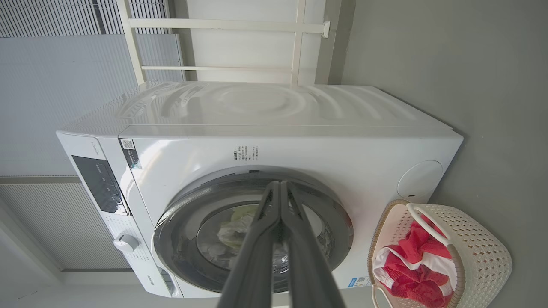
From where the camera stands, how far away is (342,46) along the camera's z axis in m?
0.872

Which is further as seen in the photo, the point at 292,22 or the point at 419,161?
the point at 292,22

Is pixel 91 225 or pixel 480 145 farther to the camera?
pixel 91 225

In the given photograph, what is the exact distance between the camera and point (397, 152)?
39.8cm

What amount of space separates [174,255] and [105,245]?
1567mm

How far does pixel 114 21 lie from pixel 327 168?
1.114 meters

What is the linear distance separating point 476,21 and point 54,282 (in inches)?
111.19

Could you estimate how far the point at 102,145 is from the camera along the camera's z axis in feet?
1.201

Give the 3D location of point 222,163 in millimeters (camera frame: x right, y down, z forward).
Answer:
(-94, 19, 386)

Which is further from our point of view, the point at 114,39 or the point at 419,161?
the point at 114,39

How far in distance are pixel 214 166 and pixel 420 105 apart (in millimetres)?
520

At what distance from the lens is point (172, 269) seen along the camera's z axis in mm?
480

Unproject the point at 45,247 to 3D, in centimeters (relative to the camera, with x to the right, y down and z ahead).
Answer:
(-178.4, 73.1, 152.4)

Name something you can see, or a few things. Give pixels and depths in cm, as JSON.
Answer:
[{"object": "clothes", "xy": [411, 265], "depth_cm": 42.7}, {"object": "door", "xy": [338, 239], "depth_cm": 47.8}, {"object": "basket", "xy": [483, 252], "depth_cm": 31.9}, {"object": "white rack", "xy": [239, 47], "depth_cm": 96.6}]

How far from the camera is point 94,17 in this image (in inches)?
33.93

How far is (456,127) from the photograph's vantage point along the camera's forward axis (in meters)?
0.425

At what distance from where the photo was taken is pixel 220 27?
892 mm

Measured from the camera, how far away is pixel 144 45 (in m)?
0.934
